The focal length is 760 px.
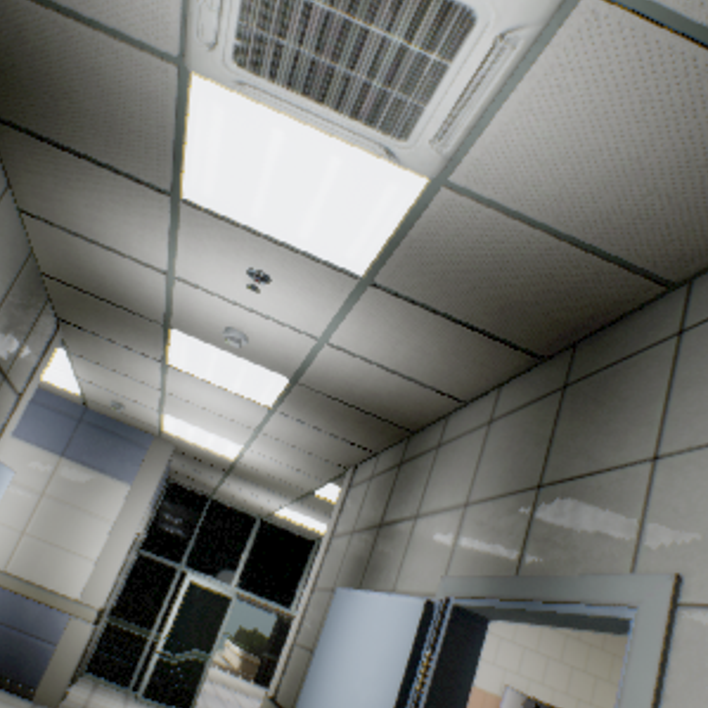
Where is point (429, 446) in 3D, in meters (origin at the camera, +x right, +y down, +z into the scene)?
(0.50, 0.62, 5.25)

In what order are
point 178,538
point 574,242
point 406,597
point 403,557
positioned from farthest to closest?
1. point 178,538
2. point 403,557
3. point 406,597
4. point 574,242

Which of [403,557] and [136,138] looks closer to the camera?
[136,138]

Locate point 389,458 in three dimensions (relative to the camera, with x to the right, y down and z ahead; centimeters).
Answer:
(27, 84, 622)

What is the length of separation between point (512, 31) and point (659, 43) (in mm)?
368

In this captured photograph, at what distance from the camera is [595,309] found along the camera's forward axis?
10.6 ft

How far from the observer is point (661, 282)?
2940 mm

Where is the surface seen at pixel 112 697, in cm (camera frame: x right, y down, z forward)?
(-354, 496, 1094)

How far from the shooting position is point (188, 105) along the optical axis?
9.48ft

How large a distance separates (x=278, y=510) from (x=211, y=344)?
271 inches

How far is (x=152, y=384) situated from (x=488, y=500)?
4.27 meters

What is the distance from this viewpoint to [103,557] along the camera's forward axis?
9113mm

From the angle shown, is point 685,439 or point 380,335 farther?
point 380,335

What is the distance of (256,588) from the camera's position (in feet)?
41.7

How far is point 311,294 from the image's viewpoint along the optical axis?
408cm

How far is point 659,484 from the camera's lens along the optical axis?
2.54 metres

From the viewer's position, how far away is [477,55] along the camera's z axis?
211 centimetres

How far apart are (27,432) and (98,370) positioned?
2.53 m

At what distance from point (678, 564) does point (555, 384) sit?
4.76ft

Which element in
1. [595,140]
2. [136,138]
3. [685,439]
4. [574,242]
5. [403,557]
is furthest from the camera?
[403,557]

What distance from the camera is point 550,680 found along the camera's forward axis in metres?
7.28

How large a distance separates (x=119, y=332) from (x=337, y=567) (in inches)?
104

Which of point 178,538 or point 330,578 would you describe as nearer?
point 330,578
